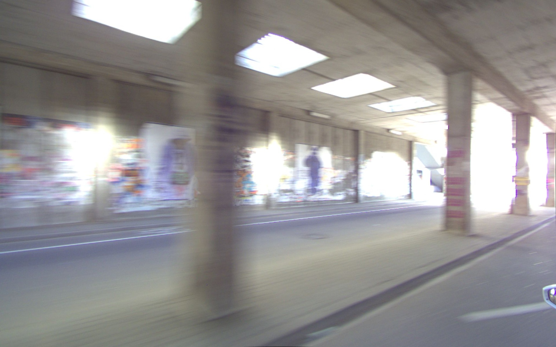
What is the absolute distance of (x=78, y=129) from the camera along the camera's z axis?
9007 millimetres

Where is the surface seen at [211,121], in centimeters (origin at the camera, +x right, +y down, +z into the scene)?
(-67, -50, 276)

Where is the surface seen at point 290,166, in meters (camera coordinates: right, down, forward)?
(0.55, -0.47, 14.78)

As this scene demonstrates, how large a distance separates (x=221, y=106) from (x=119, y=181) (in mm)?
8431

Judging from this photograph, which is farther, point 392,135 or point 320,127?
point 392,135

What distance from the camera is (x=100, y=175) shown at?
9135mm

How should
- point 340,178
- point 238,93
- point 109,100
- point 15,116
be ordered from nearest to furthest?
point 238,93, point 15,116, point 109,100, point 340,178

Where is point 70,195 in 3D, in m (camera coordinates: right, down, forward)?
(-6.52, 0.61, 8.87)

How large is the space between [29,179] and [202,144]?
8.57 m

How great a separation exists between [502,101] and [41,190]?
15189mm

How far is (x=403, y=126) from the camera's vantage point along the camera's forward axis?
19.5 metres

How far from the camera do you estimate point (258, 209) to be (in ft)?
42.6

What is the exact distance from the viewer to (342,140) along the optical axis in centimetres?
1750

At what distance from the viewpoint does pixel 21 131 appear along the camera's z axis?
8131 millimetres

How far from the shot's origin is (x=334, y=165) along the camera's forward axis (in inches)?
670

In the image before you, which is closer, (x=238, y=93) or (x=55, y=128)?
(x=238, y=93)

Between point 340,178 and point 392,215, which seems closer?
point 392,215

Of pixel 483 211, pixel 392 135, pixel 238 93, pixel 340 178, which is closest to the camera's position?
pixel 238 93

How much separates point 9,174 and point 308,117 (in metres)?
12.0

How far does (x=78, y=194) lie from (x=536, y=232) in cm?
1399

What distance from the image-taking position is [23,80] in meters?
8.15

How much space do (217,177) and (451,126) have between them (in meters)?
7.02

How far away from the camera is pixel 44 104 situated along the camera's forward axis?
8450mm
